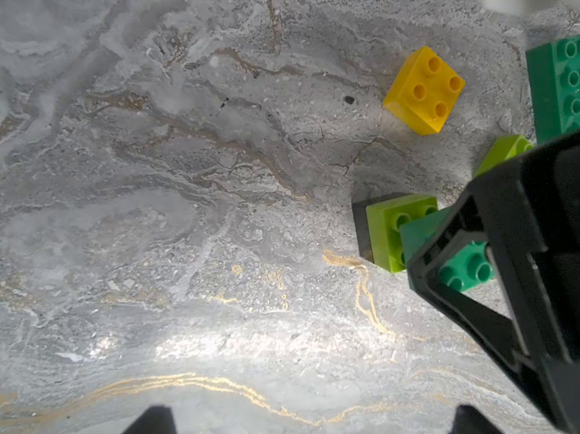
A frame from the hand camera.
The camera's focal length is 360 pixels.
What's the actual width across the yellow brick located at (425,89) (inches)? Approx. 1.4 in.
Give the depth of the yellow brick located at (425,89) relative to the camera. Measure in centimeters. Approx. 19.1 cm.
